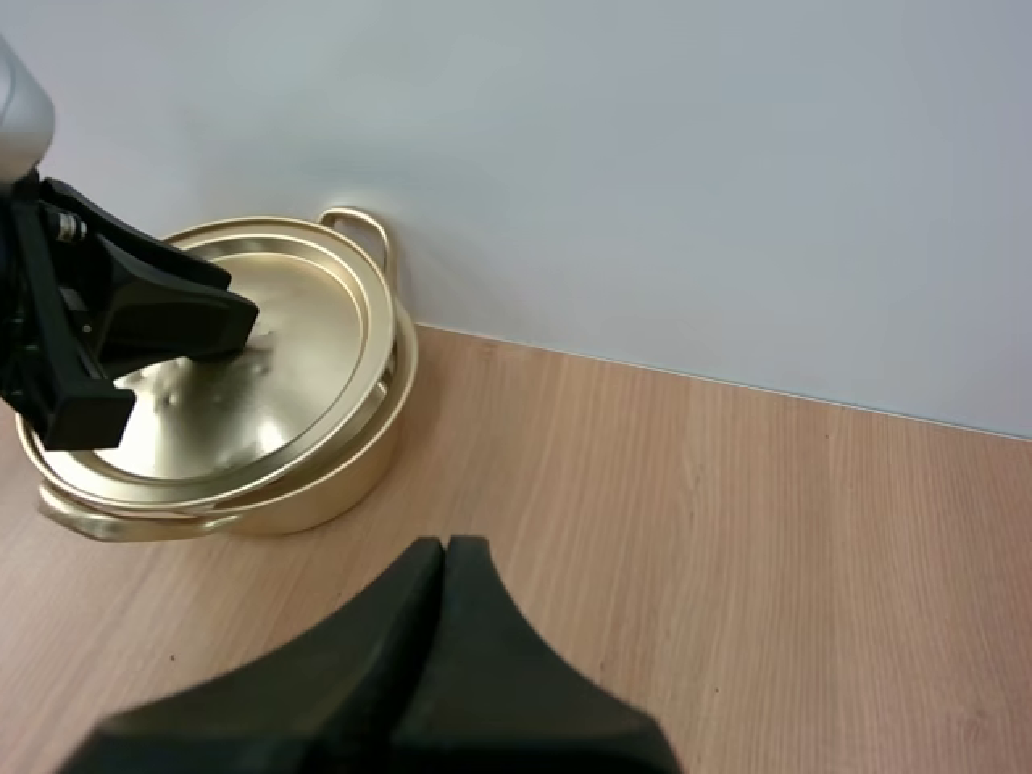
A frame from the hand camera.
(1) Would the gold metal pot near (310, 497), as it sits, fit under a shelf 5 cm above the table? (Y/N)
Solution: N
